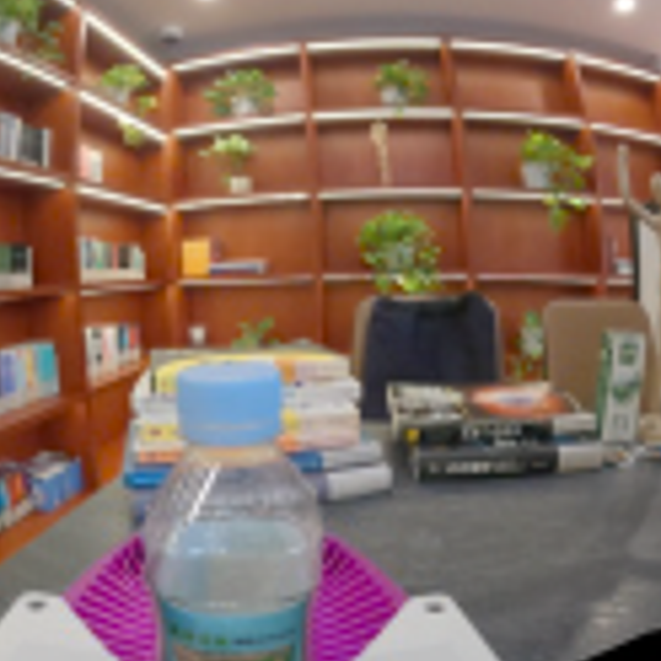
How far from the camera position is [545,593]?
224 mm

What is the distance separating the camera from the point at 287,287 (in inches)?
103.28

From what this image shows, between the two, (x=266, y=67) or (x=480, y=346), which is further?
(x=266, y=67)

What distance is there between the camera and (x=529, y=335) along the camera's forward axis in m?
2.33

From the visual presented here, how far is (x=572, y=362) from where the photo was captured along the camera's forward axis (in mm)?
1057

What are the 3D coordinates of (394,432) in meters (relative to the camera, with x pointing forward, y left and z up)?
(0.537, -0.078, -0.117)

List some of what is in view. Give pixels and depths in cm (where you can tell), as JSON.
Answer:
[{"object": "dark grey table", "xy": [572, 550], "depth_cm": 26.6}, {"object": "clear plastic water bottle", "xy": [239, 577]}]

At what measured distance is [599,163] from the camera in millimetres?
2270

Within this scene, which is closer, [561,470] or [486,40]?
[561,470]

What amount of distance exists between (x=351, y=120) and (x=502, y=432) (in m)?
2.28

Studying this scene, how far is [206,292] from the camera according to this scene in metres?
2.67

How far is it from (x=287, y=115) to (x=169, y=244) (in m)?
0.98

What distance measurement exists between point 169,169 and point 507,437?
2.49m

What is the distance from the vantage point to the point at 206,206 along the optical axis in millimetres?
2523

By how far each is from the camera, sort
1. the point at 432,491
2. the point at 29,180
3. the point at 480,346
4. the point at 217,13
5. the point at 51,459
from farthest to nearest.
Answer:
the point at 217,13 > the point at 51,459 > the point at 29,180 > the point at 480,346 > the point at 432,491

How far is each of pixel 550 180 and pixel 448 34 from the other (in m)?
0.97

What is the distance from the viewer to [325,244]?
2.55m

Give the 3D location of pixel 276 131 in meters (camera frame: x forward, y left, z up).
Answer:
(2.494, 0.266, 1.130)
